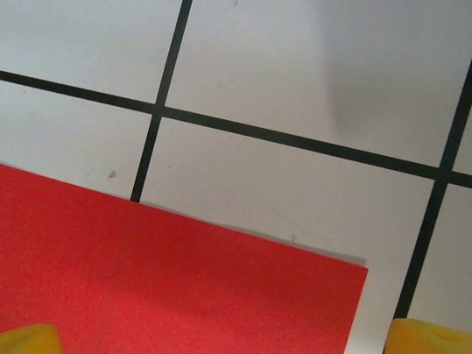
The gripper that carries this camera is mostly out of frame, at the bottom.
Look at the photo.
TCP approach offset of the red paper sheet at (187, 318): 0.03 metres
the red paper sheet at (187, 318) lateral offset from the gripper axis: left 0.01 metres
